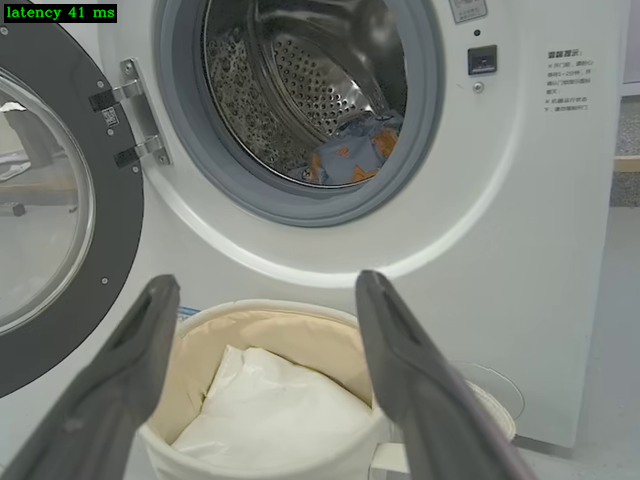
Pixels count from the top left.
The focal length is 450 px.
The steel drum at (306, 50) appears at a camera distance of 32.1 inches.
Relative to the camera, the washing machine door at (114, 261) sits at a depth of 22.1 inches.
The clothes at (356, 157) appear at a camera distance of 25.8 inches.
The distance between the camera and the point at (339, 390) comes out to 24.4 inches.
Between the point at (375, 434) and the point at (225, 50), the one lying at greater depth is the point at (225, 50).
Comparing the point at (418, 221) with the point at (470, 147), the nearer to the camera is the point at (470, 147).
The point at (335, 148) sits 26.6 inches from the camera.
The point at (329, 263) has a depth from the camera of 23.2 inches.
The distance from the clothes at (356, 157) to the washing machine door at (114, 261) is 14.3 inches.
